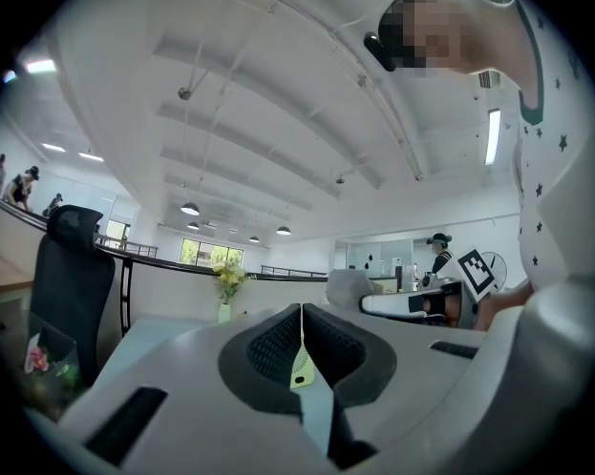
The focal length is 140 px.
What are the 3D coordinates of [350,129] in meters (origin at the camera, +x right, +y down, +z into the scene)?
(0.997, -2.027, 2.201)

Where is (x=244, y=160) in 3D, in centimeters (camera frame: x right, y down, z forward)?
(-144.3, -206.1, 345.5)

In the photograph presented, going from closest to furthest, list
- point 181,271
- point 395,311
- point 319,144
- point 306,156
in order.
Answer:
1. point 395,311
2. point 181,271
3. point 319,144
4. point 306,156

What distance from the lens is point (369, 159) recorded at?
2.887 m

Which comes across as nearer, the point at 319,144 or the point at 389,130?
the point at 389,130

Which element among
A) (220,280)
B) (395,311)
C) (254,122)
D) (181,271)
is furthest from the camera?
(254,122)

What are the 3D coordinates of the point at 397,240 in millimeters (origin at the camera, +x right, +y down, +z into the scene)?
(3454, 133, 4369)

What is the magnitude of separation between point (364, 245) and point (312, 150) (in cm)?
390.7

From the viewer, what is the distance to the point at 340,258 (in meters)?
5.294

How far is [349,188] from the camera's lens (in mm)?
4238

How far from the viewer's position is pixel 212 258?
16.964 ft

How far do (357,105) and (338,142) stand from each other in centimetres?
91.5

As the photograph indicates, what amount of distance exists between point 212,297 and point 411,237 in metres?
5.398

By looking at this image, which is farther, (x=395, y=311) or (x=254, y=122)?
(x=254, y=122)

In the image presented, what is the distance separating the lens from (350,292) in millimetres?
184

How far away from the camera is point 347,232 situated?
4443 millimetres

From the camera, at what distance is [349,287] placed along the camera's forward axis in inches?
7.30

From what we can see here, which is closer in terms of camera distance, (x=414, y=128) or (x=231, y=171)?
(x=414, y=128)

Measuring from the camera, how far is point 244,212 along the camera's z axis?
229.07 inches

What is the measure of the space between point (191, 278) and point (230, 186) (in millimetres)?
4592

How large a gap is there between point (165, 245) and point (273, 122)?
5.805 m

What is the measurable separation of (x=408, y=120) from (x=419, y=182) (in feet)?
6.824

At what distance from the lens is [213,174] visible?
3638 mm
